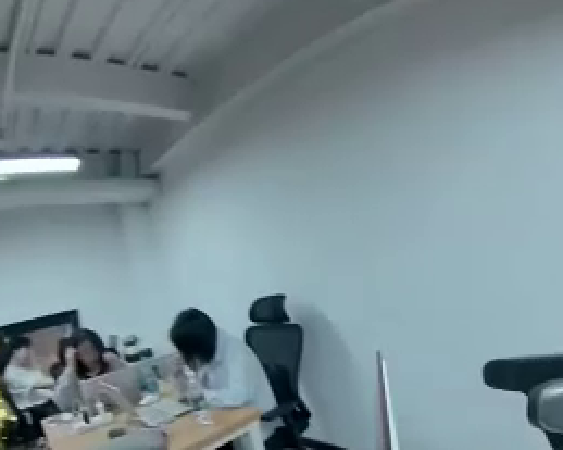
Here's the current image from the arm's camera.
Give me the range from the camera to the spot at pixel (440, 31). Use meters. Number only.
=> 1.44
For this image, determine the depth of the spot at pixel (364, 253). Use meters. Number only.
=> 1.71
Is the spot at pixel (188, 207) further away from the camera than the spot at pixel (316, 120)?
=> Yes.
Which one's nearer, the spot at pixel (329, 338) or the spot at pixel (559, 161)?
=> spot at pixel (559, 161)
